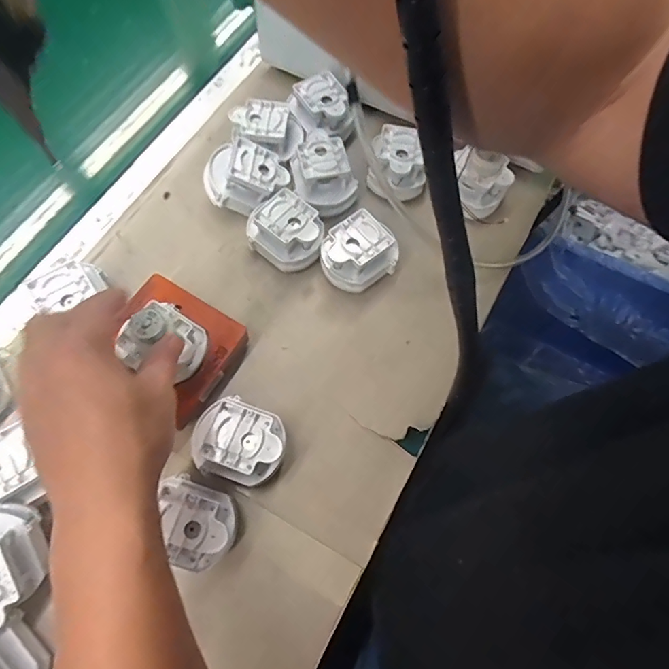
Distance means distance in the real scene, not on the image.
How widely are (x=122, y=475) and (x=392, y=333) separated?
0.265 metres

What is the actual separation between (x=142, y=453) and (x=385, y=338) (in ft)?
0.800

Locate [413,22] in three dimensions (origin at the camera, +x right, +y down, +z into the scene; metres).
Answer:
(0.027, -0.108, 0.163)

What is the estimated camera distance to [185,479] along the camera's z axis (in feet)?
1.167

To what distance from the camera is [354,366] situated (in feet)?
1.380

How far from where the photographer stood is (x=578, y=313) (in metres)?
0.738

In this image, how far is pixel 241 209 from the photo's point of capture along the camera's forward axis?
1.475 feet

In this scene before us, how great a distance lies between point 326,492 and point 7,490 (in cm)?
22.8

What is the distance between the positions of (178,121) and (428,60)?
0.427 meters

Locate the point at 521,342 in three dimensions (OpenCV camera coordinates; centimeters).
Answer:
(36.0, 1.6, 91.1)

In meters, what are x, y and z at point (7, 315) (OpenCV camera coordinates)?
(-0.293, -0.017, 0.425)

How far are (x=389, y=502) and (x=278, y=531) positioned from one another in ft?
0.298

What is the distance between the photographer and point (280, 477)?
1.267 feet

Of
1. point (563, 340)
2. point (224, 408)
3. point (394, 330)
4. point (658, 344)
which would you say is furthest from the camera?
point (563, 340)

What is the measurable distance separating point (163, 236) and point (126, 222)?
3.8cm

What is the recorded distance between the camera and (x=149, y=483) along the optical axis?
0.812 feet

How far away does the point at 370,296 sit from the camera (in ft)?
1.471

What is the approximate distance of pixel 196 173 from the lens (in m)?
0.485

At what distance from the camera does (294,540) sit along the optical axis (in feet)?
1.213

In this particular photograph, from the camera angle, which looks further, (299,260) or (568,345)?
(568,345)

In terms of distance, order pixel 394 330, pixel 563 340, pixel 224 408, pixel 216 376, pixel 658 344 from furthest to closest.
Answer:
pixel 563 340 → pixel 658 344 → pixel 394 330 → pixel 216 376 → pixel 224 408

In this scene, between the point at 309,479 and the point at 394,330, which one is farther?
the point at 394,330

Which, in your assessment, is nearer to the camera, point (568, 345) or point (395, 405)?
point (395, 405)
